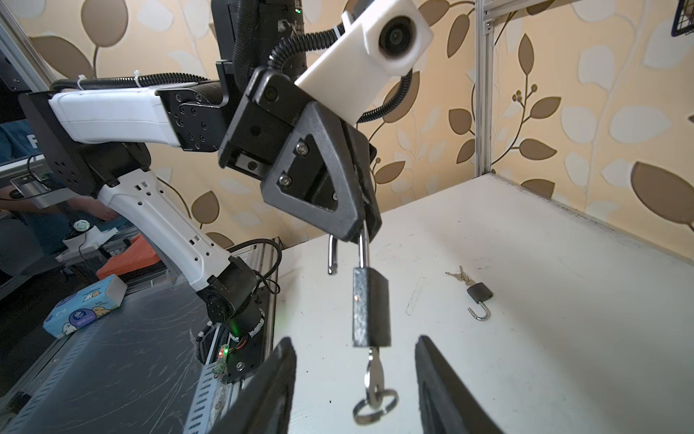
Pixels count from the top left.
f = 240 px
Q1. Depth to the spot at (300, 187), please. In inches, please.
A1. approximately 6.1 in

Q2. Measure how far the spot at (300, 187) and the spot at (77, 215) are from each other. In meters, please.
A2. approximately 1.554 m

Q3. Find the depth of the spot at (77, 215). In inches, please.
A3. approximately 43.5 in

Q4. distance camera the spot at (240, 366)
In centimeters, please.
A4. approximately 42.2 cm

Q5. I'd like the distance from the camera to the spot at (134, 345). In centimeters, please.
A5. approximately 54.4 cm

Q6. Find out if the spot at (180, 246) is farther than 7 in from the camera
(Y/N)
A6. Y

